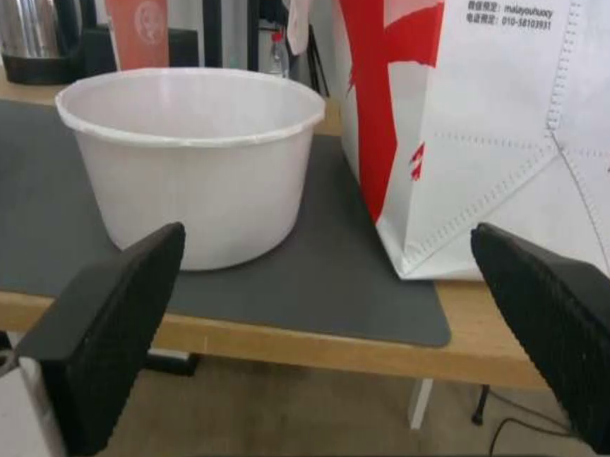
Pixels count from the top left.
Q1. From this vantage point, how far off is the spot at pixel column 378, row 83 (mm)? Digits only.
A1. 276

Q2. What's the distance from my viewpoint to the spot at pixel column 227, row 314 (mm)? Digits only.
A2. 238

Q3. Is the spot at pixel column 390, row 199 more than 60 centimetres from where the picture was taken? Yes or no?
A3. no

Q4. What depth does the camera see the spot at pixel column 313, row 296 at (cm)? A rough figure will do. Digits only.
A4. 26

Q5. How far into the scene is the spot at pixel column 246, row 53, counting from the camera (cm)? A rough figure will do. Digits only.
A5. 139

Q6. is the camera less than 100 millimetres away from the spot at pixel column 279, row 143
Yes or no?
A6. no

